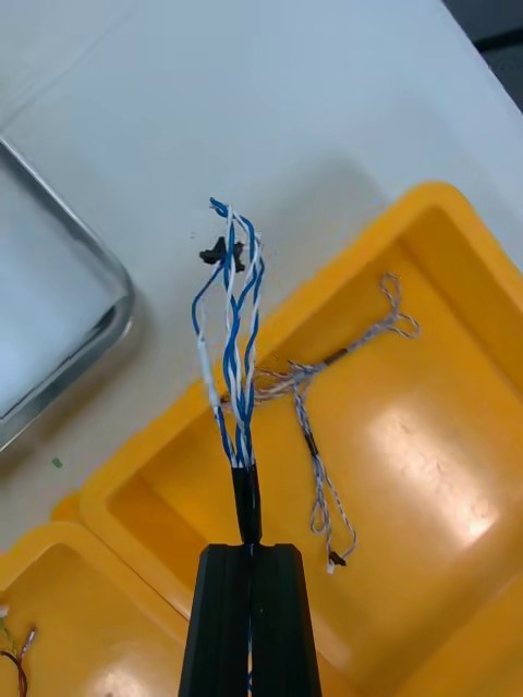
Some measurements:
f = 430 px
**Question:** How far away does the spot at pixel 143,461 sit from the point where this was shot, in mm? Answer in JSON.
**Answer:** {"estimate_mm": 258}

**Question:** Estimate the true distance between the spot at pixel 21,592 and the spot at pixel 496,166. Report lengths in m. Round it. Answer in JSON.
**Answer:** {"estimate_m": 0.49}

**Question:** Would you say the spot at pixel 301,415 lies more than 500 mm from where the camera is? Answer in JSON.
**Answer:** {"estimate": false}

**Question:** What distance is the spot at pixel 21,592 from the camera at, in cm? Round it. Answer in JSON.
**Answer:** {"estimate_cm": 32}

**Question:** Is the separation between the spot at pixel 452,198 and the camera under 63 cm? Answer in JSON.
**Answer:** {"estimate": true}

